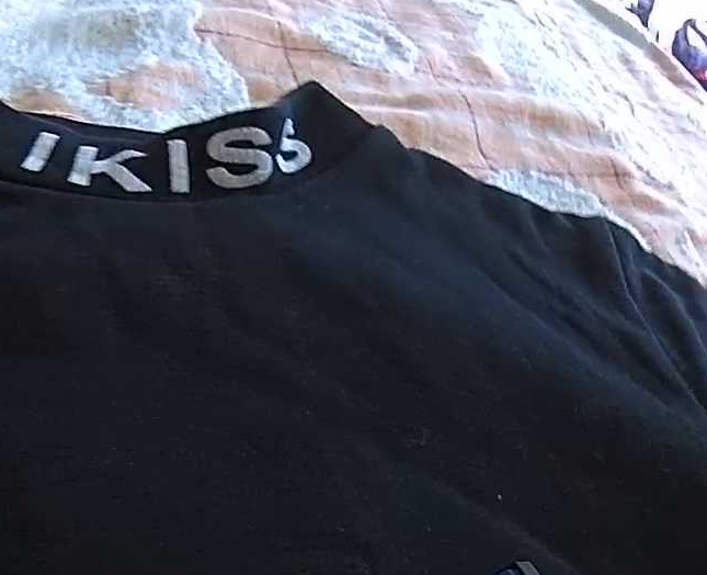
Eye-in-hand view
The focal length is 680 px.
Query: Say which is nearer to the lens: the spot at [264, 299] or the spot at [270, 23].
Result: spot at [264, 299]
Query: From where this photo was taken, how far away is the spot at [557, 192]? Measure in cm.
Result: 29.1
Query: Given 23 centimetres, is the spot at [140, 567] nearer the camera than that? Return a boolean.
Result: true
